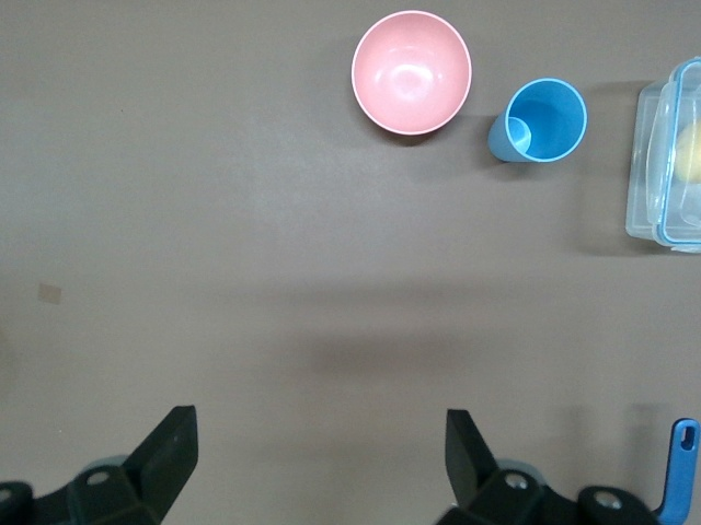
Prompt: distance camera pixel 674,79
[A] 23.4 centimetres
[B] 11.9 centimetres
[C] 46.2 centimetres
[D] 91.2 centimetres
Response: C

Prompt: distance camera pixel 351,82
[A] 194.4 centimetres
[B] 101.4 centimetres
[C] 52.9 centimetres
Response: C

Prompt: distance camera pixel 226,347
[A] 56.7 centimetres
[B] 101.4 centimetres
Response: A

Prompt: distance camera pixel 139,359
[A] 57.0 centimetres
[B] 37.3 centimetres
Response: A

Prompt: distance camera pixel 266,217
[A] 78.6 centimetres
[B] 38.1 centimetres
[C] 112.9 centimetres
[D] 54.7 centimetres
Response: D

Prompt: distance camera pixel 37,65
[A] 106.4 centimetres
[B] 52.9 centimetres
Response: B

